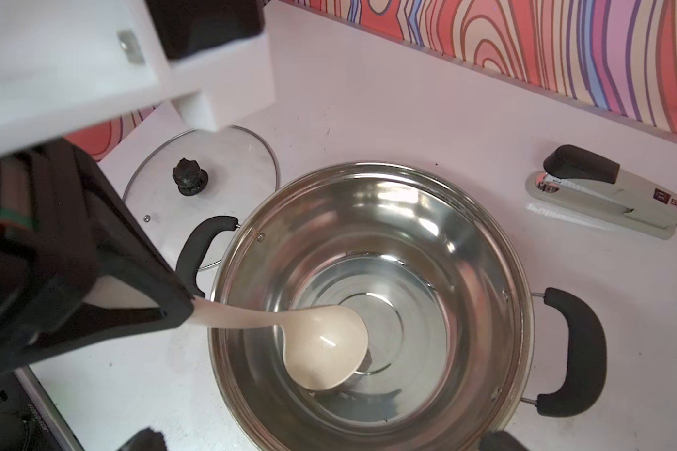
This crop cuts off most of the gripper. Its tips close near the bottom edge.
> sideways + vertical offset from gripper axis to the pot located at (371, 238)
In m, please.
You'd move 0.049 m to the right and 0.060 m down.
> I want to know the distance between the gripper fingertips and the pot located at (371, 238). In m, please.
That's about 0.311 m.
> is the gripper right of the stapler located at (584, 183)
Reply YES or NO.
NO
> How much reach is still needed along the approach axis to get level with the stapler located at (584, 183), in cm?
30.3 cm.
